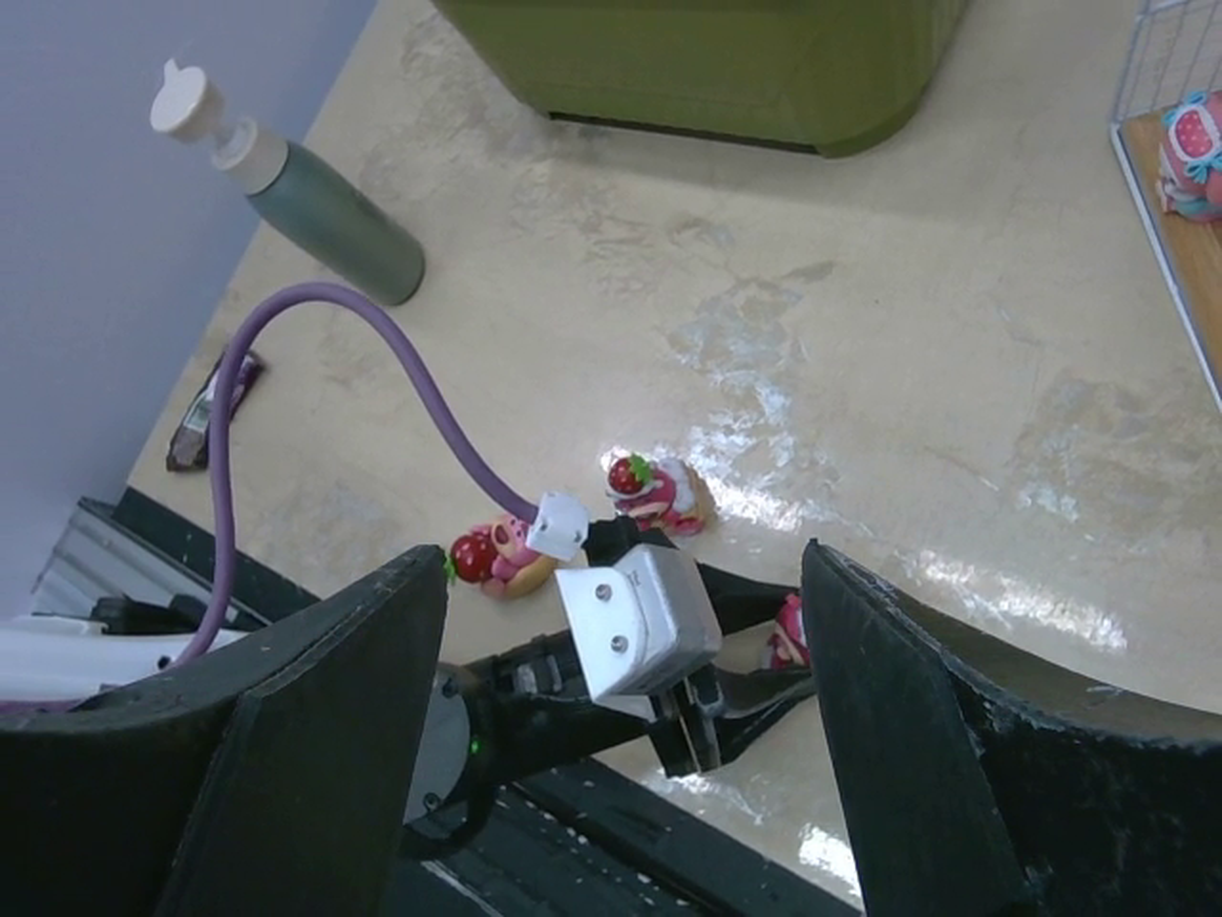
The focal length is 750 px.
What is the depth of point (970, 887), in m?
0.076
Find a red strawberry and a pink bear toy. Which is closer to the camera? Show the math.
Red strawberry: pixel (472, 553), depth ≈ 45.9 cm
Pink bear toy: pixel (1190, 153), depth ≈ 34.8 cm
Depths: 34.8 < 45.9
Closer to the camera: pink bear toy
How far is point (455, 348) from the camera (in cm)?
58.5
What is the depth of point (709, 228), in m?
0.522
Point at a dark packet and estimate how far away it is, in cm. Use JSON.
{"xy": [188, 447], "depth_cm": 65.2}
